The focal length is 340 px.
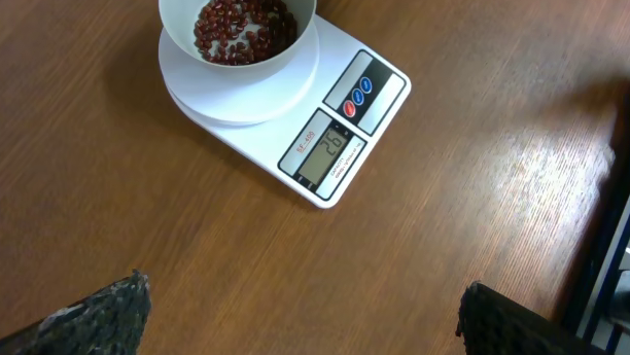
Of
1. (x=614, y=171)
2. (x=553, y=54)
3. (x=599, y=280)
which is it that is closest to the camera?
(x=599, y=280)

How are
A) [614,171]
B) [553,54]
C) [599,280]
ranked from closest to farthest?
[599,280] < [614,171] < [553,54]

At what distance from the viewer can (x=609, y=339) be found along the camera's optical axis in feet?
0.945

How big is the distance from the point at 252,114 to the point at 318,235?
0.398 feet

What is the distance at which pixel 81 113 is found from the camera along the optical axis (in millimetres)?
319

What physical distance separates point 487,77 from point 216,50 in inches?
10.60

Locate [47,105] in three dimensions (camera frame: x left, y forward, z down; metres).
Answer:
(0.260, 0.319, -0.070)

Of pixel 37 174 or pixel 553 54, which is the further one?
pixel 553 54

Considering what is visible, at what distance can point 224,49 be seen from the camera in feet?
0.958

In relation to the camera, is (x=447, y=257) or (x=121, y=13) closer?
(x=447, y=257)

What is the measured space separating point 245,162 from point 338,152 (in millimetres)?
87

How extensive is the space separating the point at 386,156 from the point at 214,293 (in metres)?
0.201

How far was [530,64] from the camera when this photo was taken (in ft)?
1.153

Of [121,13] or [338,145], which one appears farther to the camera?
[121,13]

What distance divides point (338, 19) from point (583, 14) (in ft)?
0.882

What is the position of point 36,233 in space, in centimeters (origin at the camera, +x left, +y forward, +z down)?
(25.0, 29.3, 5.0)

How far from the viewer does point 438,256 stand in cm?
30.5

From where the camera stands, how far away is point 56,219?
0.973 feet

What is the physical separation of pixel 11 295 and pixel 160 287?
127 mm

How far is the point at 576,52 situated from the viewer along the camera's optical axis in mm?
357

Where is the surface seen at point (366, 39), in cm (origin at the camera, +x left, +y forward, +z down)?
(-5.4, 34.8, -14.3)

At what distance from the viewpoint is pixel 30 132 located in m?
0.313

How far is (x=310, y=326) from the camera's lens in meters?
0.287
